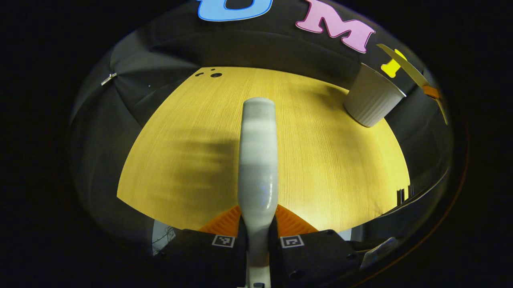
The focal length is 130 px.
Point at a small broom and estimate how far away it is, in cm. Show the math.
Location: (258, 159)
Opposite edges: (237, 192), (278, 192)
Span in the image = 278 - 237 = 41 px
Actual span ≈ 3.6 cm
Distance = focal length · actual span / span in the image = 130 · 3.6 / 41 = 11.4 cm
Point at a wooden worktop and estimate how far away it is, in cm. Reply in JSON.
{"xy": [320, 159], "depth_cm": 29.1}
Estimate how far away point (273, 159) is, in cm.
11.6
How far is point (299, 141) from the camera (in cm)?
31.8
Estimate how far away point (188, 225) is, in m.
0.186
